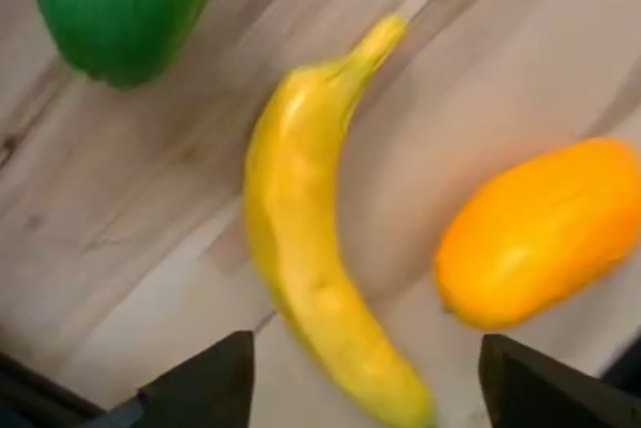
Rotate the picture so its right edge becomes the top. Is the orange mango at (544, 228) now above or below the banana at (322, 253)? Return JSON.
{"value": "above"}
If the banana at (322, 253) slides right in the image, does the sideways gap between it and the orange mango at (544, 228) get smaller? Return JSON.
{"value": "yes"}
If every pixel's y were replaced by height minus y, which side would the lime at (122, 25) land on, right or left? Return JSON.
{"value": "left"}
Suppose a hand presses on the camera-view right side of the lime at (122, 25) and shoves it sideways; will the lime at (122, 25) go toward the gripper or away from the gripper? Return JSON.
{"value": "away from the gripper"}
